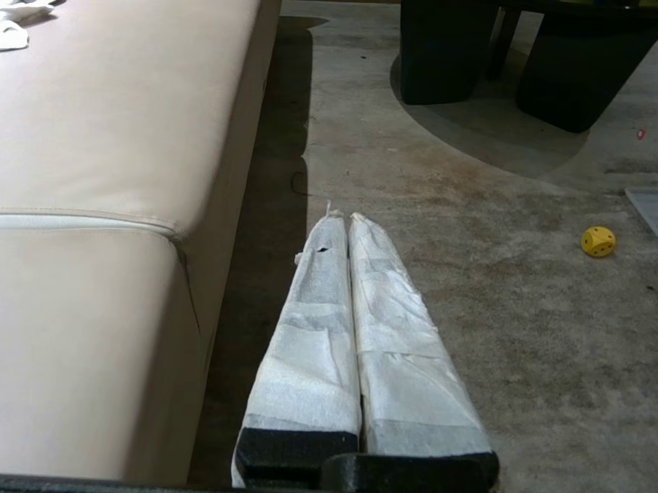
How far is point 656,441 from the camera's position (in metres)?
0.80

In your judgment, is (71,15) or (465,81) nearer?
(71,15)

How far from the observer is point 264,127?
139.2 cm

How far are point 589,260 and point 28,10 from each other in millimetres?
1214

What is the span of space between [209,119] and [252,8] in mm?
435

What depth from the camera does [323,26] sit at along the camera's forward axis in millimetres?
1969

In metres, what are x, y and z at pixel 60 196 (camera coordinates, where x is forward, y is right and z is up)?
(0.475, -0.282, 0.052)

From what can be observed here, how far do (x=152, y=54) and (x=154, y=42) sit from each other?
49 millimetres

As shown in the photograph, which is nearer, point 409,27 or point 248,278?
point 248,278

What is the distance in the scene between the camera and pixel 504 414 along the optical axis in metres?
0.81

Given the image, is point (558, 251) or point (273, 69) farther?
point (273, 69)

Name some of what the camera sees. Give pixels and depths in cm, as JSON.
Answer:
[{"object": "sofa", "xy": [52, 167], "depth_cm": 50.5}]

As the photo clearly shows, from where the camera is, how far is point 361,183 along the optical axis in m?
1.23

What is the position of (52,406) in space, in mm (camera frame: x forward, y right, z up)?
(312, -192, -111)

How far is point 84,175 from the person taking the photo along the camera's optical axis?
0.50 m

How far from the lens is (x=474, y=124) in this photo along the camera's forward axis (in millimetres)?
1473

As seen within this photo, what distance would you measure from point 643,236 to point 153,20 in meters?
1.17

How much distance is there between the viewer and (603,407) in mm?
834
